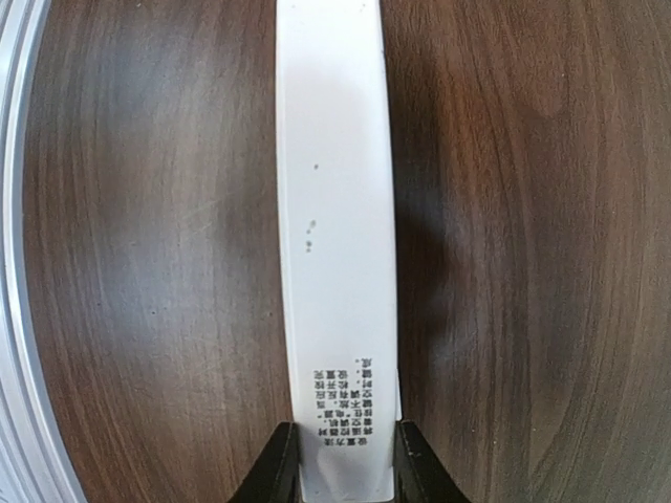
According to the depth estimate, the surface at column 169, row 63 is 5.3 inches from the camera.
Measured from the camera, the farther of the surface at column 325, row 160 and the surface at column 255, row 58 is the surface at column 255, row 58.
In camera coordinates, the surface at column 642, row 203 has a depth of 5.4 inches.
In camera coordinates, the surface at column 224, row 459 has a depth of 5.7 inches.
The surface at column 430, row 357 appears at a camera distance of 5.6 inches.
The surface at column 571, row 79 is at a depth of 5.2 inches.
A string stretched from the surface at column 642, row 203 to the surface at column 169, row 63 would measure 9.5 inches.
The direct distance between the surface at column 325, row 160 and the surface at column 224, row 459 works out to 5.8 inches.
